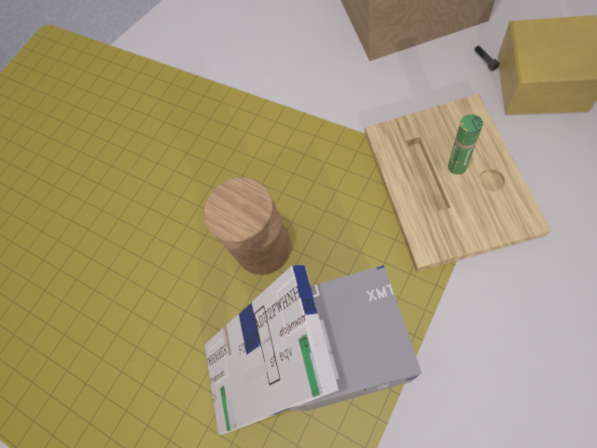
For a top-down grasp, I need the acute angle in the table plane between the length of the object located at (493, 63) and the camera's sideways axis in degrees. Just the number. 63
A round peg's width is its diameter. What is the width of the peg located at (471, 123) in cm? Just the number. 1.3
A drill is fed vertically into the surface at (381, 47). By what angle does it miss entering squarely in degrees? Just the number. 90
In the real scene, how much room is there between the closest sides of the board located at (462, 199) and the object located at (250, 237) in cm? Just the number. 7.4
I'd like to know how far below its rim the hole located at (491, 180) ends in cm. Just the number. 0.4
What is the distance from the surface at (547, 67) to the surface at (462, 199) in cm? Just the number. 10.2
